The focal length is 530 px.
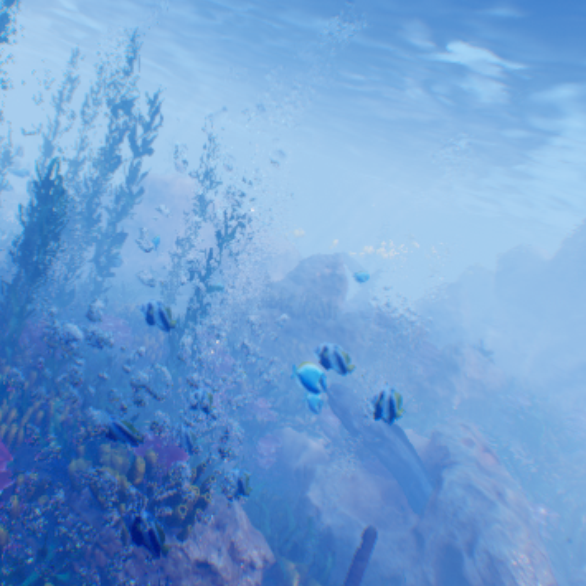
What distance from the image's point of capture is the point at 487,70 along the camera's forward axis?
1965cm

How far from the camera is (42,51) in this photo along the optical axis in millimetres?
47362

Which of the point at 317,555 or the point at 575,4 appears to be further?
the point at 575,4

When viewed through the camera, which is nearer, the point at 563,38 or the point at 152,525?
the point at 152,525

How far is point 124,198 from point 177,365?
512 cm

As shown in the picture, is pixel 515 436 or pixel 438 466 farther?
pixel 515 436

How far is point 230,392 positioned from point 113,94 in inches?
351

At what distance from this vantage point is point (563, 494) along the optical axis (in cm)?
1786

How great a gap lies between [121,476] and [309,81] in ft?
84.4

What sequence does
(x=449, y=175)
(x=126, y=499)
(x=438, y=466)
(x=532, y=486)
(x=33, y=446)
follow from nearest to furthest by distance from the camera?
1. (x=126, y=499)
2. (x=33, y=446)
3. (x=438, y=466)
4. (x=532, y=486)
5. (x=449, y=175)

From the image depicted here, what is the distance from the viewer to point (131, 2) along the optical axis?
23.4 m

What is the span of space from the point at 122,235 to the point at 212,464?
733cm

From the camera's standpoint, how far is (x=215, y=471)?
39.2ft

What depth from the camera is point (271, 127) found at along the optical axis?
1958 inches

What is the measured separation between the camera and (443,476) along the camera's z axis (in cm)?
1166

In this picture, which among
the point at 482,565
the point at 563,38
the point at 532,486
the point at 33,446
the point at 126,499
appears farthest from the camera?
the point at 532,486

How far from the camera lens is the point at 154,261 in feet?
81.1

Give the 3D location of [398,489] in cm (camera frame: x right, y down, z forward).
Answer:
(233, 461, 1377)

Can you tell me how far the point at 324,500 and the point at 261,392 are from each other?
5163 millimetres

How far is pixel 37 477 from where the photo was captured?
705cm

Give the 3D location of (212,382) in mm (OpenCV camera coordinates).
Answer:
(-2279, 2336, 14223)

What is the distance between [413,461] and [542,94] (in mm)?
14588

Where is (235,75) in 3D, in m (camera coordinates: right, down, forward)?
(-3.80, -13.84, 32.15)
